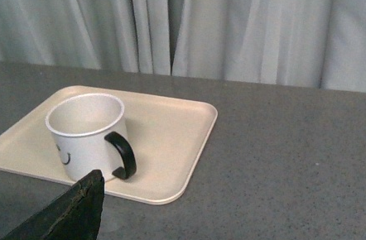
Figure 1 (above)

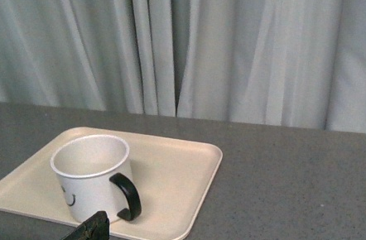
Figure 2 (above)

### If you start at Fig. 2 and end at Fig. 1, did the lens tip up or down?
Down

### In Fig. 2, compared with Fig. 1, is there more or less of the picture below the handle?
Less

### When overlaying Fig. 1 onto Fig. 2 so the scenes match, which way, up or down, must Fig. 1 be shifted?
Down

